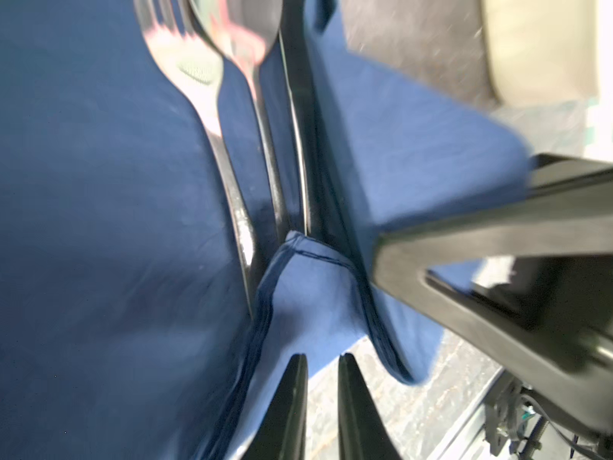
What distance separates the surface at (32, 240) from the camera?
7.4 cm
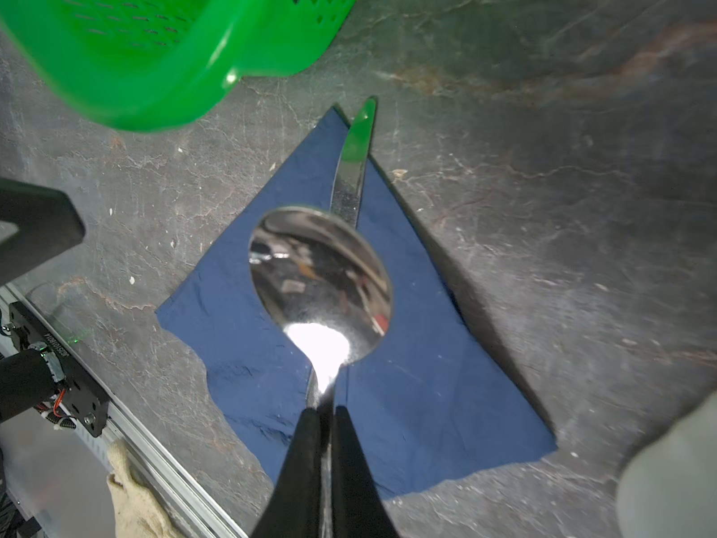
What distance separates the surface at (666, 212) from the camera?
12.5 cm
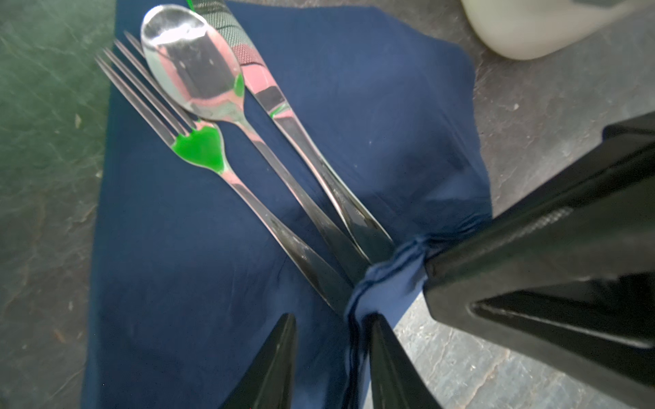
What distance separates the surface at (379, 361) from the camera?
7.6 cm
